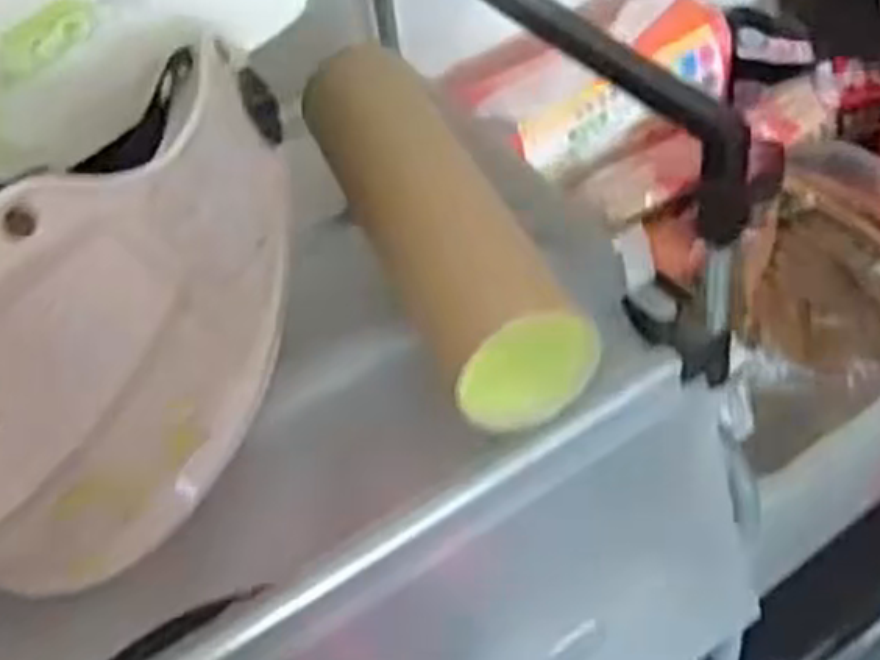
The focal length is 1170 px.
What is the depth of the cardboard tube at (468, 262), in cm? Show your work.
Endpoints: (347, 46), (554, 420)
Actual size ≈ 20.8 cm
Size in the image = √((554 − 347)² + (420 − 46)²) = 427 px
Distance = focal length × actual size ÷ size in the image = 1170 × 20.8 ÷ 427 = 57.0 cm
